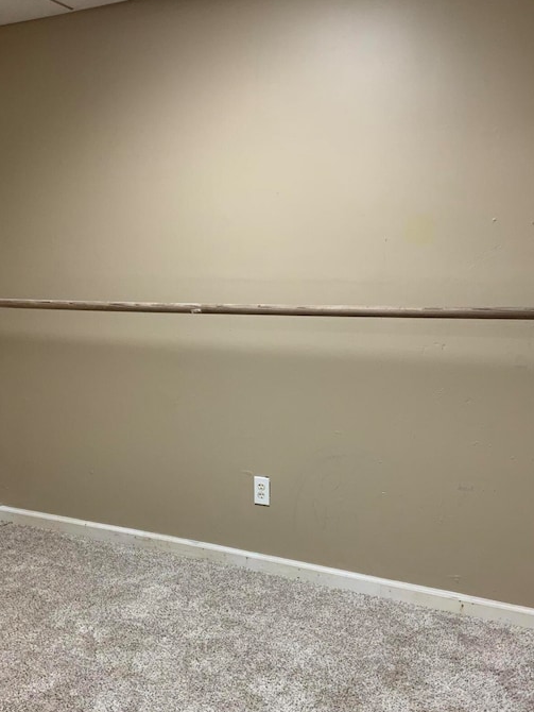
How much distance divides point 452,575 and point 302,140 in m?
1.45

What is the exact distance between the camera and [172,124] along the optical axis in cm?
253

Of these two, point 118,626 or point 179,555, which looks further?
point 179,555

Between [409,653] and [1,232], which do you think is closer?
[409,653]

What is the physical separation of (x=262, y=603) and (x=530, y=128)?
5.30 ft

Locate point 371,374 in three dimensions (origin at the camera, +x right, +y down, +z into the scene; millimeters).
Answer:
(331, 60, 2269)

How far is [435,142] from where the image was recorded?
213cm

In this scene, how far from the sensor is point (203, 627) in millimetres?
2064

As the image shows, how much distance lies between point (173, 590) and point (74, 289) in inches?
47.6

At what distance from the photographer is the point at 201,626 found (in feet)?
6.80

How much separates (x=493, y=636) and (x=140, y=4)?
2.37 m

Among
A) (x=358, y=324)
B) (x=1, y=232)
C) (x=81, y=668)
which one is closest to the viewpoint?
(x=81, y=668)

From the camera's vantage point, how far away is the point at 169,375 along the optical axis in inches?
103

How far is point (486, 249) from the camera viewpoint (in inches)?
82.2

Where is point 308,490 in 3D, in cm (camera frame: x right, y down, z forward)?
(14, 45, 240)

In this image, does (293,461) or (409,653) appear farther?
(293,461)

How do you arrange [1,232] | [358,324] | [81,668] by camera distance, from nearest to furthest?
[81,668] → [358,324] → [1,232]

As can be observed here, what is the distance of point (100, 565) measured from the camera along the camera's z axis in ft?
8.27

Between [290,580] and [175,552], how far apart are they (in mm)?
483

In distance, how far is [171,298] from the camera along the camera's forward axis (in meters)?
2.58

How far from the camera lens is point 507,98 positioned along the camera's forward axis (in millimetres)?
2034

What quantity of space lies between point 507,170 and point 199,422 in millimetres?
1312

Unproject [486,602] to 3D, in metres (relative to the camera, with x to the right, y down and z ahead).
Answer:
(0.67, 0.75, 2.16)
